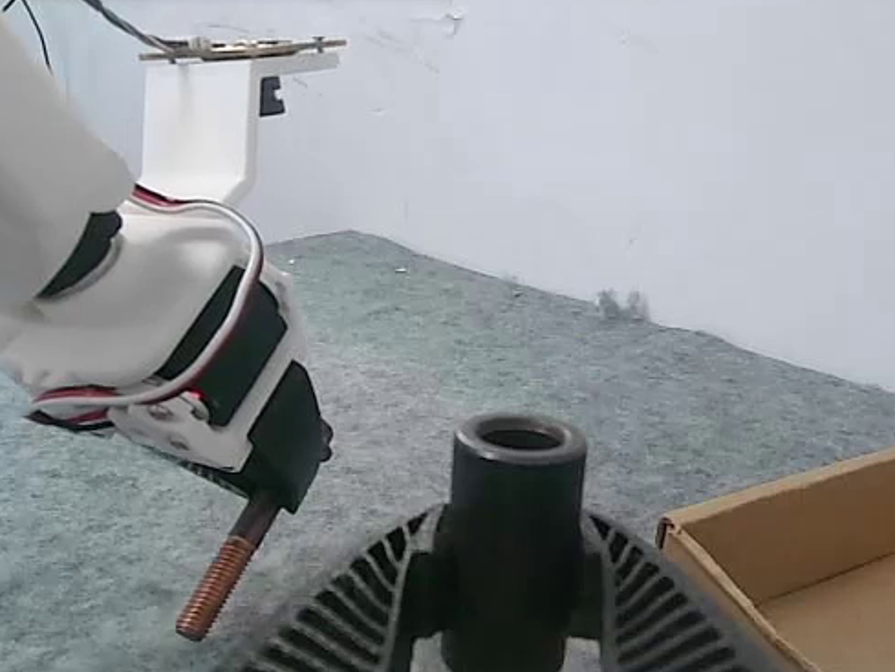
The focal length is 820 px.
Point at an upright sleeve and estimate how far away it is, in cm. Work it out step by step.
Pixel: (515, 469)
Edge pixels: (442, 548), (581, 556)
Size in the image = √((581 - 442)² + (556 - 548)²) = 139 px
Real size ≈ 1.9 cm
Distance from the camera = focal length × real size / size in the image = 820 × 1.9 / 139 = 11.2 cm
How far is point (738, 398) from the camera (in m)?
0.47
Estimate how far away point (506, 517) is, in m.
0.11
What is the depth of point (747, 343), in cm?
55.6
